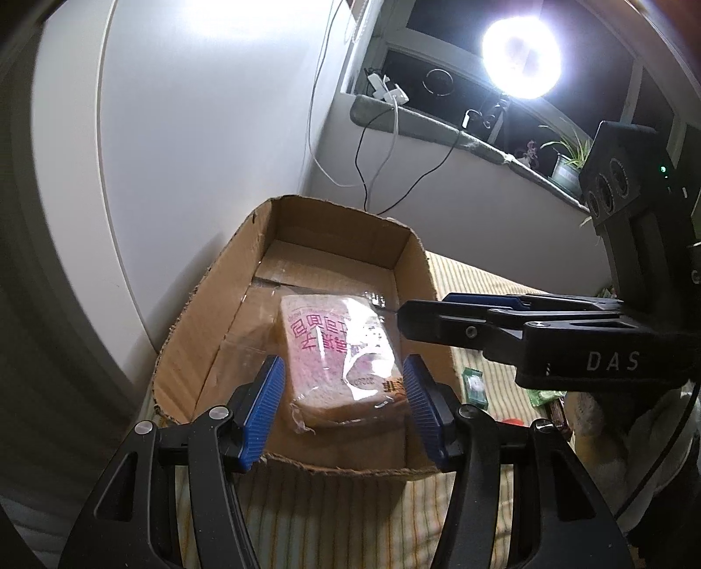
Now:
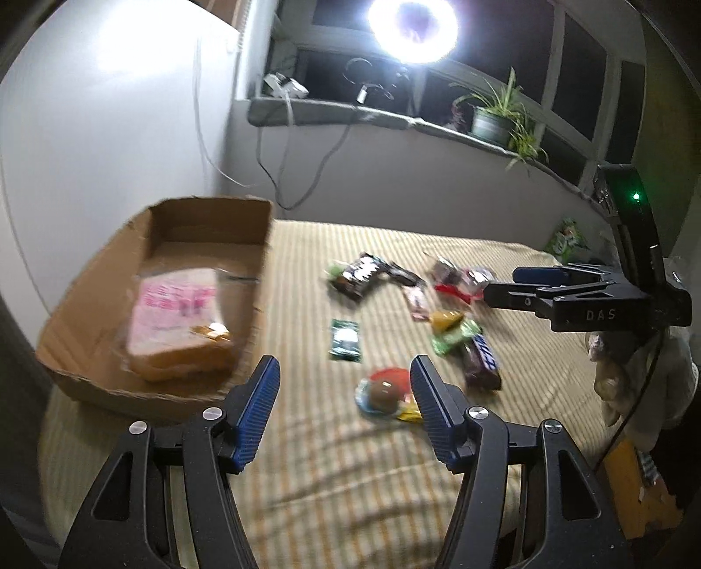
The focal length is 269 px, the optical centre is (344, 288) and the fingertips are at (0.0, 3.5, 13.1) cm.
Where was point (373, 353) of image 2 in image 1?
[494, 402]
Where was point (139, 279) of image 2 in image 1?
[263, 287]
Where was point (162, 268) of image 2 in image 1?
[282, 275]
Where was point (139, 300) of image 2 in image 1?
[290, 326]
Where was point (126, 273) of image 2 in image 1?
[243, 276]
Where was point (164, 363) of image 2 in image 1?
[340, 416]
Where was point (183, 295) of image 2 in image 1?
[346, 331]
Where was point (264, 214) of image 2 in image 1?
[402, 240]
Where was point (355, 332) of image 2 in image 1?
[480, 381]
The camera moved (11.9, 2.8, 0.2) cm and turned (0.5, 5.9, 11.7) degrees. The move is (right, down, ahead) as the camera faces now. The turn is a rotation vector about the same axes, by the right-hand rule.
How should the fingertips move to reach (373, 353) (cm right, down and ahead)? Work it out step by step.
Match in image 1: (494, 402)
Lens distortion: too large to triangulate
Depth by eye ≈ 22.9 cm
Right of the camera ≈ 2.5 cm
Down from the camera ≈ 5.7 cm
From the fingertips = (right, down, depth) - fingertips = (2.5, 5.7, 22.9) - (0.0, 3.5, 13.1) = (2.5, 2.2, 9.8) cm
Between the fingers? no
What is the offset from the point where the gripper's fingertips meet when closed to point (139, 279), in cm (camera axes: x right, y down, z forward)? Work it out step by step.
Match in image 1: (263, 287)
Lens distortion: too large to triangulate
Depth by eye ≈ 23.8 cm
Right of the camera ≈ -23.1 cm
Down from the camera ≈ -1.1 cm
From the fingertips = (right, down, depth) - fingertips = (-23.1, -1.1, 23.8) - (0.0, 3.5, 13.1) = (-23.1, -4.6, 10.7) cm
Between the fingers? no
